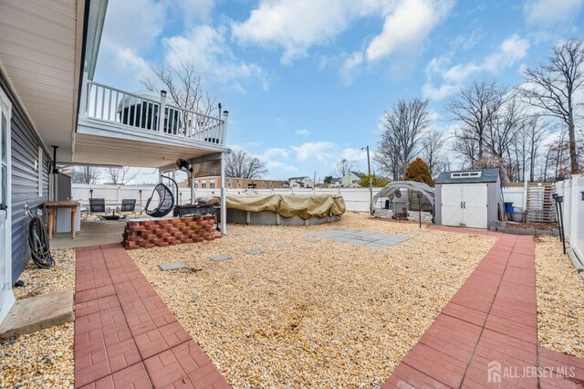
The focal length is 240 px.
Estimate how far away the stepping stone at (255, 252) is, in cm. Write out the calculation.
Edge pixels: (246, 252), (263, 251)
Physical size ≈ 37.3 cm
Size in the image = √((263 − 246)² + (252 − 251)²) = 17 px
Distance from the camera = focal length × physical size / size in the image = 240 × 37.3 / 17 = 526.6 cm
